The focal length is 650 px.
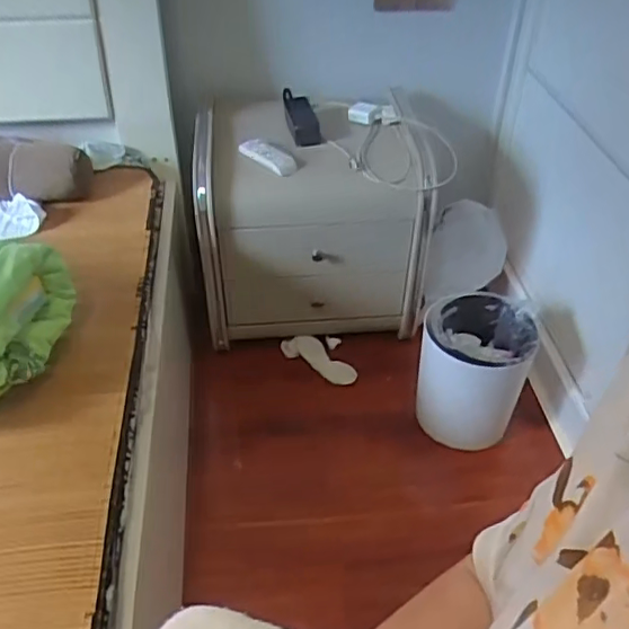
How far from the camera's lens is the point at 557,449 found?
1.364m

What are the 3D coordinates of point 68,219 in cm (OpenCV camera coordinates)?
(-47.5, -18.4, 125.8)

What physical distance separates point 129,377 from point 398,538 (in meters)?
0.589

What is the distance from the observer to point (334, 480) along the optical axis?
4.281ft

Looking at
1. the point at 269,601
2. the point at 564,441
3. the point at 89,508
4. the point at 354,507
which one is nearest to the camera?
the point at 89,508

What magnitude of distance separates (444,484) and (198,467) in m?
0.522

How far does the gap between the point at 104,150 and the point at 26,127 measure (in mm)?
163

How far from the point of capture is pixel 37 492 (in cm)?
78.5

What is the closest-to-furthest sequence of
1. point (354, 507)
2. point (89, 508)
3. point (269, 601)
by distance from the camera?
point (89, 508)
point (269, 601)
point (354, 507)

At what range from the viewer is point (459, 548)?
121.2 cm

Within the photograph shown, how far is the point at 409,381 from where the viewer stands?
1.463m

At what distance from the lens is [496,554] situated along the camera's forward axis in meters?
0.379

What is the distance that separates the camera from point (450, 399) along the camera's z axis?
1.210 m

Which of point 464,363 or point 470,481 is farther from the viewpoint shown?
point 470,481

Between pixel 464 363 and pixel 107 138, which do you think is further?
pixel 107 138

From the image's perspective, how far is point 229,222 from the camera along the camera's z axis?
4.541 feet

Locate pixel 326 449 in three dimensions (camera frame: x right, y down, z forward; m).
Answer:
(0.025, 0.282, 1.364)

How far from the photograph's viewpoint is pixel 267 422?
149.7cm

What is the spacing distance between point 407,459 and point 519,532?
1.007m

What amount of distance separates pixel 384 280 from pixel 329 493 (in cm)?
47.9

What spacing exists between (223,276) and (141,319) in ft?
1.287

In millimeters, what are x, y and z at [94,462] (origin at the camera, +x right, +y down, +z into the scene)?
(-276, 186, 817)
